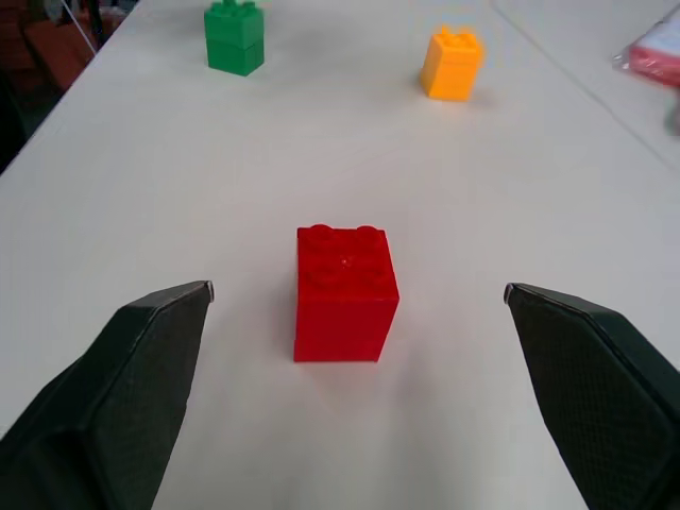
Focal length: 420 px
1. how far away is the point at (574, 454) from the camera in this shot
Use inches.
2.9 in
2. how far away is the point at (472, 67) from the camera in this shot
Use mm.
295 mm
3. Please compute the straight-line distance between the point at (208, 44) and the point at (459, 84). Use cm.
18.0 cm
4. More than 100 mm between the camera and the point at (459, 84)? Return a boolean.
True
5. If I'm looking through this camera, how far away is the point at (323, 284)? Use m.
0.131 m
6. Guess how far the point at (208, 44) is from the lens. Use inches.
11.4 in
